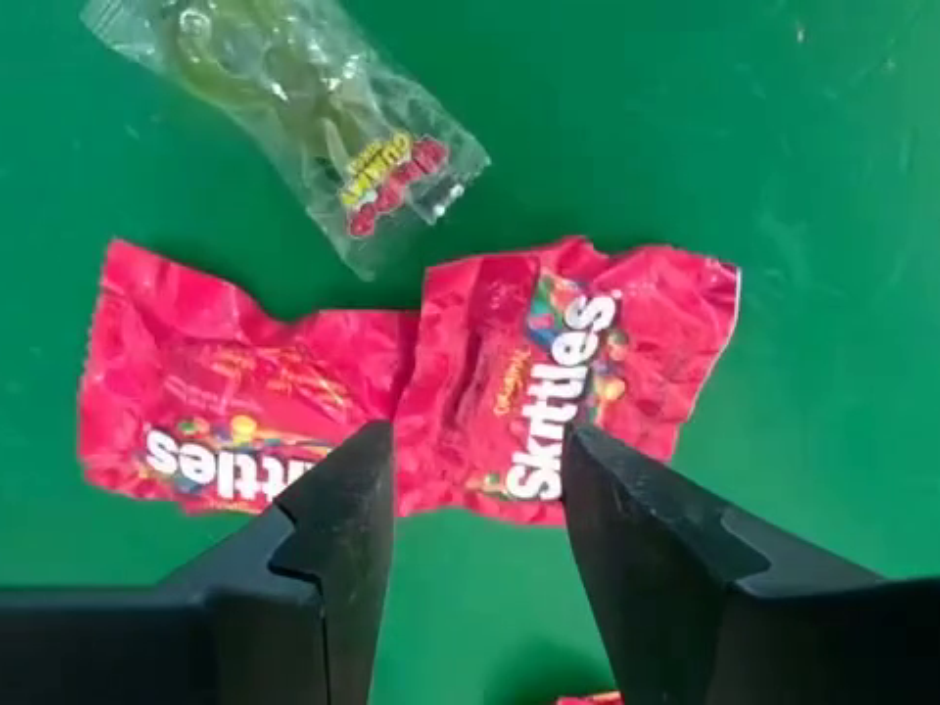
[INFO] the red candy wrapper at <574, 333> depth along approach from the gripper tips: 3.8 centimetres
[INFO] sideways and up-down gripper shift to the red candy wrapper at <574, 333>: right by 2.1 centimetres, then up by 0.9 centimetres
